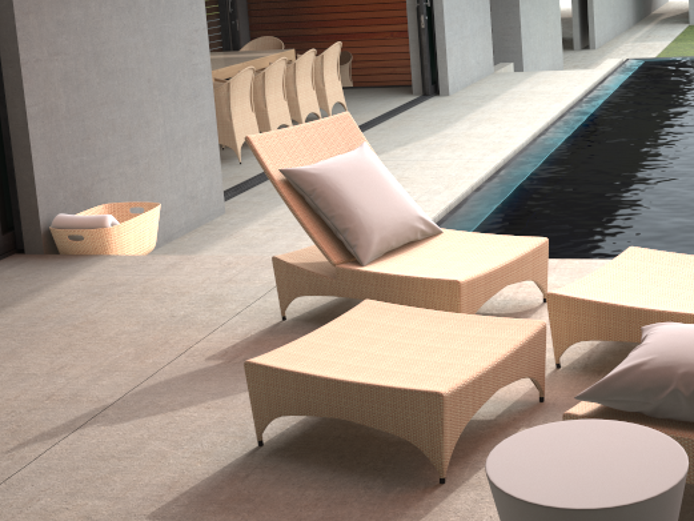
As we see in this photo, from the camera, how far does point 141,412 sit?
176 inches

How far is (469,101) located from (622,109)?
6.91 ft

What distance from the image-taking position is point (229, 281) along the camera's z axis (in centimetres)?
605

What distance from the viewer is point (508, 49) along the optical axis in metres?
18.2

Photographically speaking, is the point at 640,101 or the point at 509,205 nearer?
the point at 509,205

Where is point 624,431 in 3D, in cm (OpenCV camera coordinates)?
(69, 42, 293)

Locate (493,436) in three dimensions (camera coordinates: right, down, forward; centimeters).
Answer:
(48, 57, 394)

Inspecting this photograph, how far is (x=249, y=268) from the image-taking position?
6.26 metres

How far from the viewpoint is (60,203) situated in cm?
709

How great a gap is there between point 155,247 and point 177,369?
331cm

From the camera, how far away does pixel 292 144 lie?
17.6ft

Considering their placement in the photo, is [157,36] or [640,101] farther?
[640,101]

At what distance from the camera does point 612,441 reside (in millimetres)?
2880

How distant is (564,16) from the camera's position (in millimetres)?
35208

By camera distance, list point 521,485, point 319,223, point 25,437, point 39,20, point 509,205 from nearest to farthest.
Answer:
point 521,485, point 25,437, point 319,223, point 39,20, point 509,205

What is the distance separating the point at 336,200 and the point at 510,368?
149cm

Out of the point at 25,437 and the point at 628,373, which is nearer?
the point at 628,373

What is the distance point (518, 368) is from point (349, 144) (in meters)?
1.96

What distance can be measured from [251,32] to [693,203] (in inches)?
518

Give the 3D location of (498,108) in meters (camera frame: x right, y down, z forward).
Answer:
(1.70, -1.69, 13.05)

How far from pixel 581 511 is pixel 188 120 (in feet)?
20.6

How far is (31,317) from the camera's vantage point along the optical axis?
577 cm

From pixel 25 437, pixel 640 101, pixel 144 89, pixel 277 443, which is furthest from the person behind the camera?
pixel 640 101
